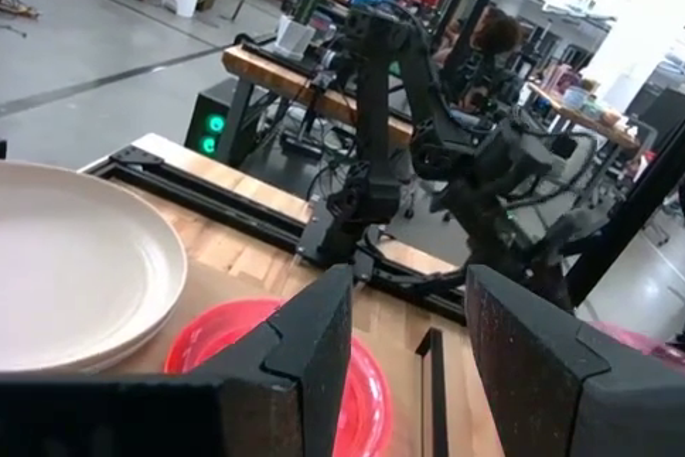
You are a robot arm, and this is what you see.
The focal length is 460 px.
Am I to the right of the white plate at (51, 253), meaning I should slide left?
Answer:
yep
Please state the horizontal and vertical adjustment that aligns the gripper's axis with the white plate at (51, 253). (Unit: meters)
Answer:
left: 0.251 m, down: 0.093 m
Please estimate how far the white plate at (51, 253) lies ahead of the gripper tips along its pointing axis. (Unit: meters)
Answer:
0.207 m
